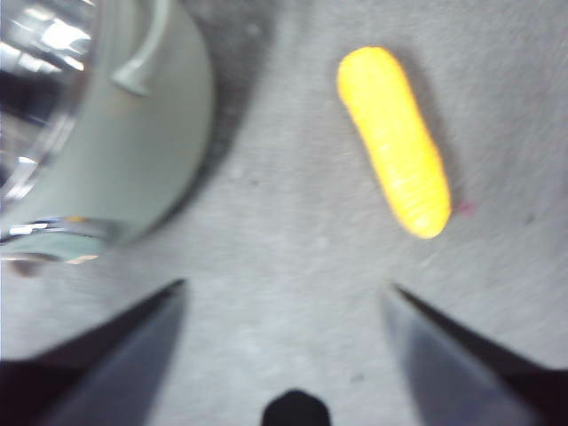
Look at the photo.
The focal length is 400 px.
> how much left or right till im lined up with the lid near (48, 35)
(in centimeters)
About 19.3 cm to the left, I think.
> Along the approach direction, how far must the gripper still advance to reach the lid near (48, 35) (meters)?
It's 0.244 m.
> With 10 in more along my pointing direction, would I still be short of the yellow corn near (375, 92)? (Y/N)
N
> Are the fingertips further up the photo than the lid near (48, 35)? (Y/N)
N.
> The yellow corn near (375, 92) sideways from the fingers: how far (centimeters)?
Close to 5.5 cm to the right.
